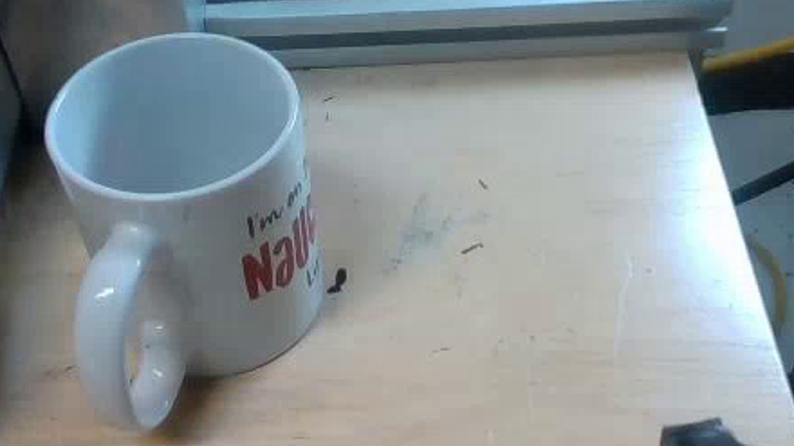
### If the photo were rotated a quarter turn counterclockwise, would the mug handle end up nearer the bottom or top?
bottom

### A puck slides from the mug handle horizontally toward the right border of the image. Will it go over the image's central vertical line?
yes

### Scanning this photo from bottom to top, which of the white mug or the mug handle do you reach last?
the white mug

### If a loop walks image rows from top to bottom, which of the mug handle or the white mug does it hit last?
the mug handle

